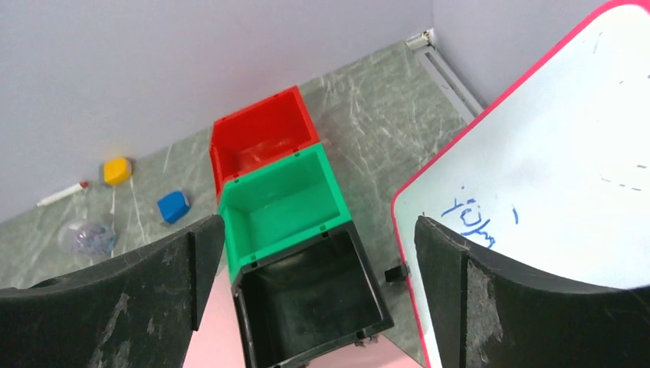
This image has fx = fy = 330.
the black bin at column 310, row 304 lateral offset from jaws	left 2.1 cm
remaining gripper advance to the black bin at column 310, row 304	7.2 cm
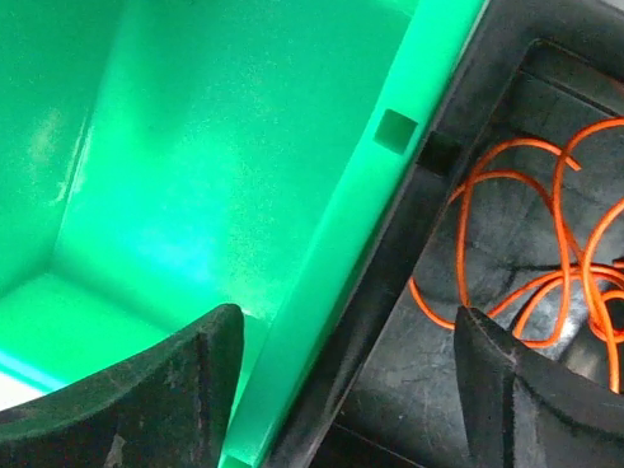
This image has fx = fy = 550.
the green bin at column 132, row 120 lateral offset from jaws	left 7.8 cm
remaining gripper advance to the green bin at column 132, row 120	7.9 cm
